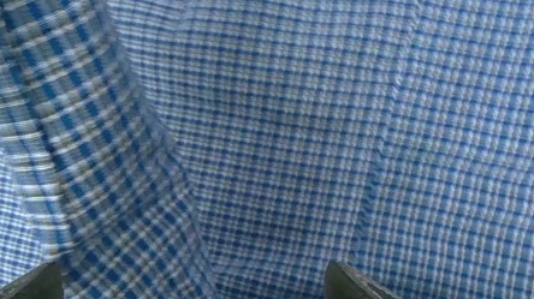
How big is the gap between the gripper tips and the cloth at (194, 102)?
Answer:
17.1 centimetres.
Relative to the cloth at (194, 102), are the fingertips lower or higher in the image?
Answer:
Lower.
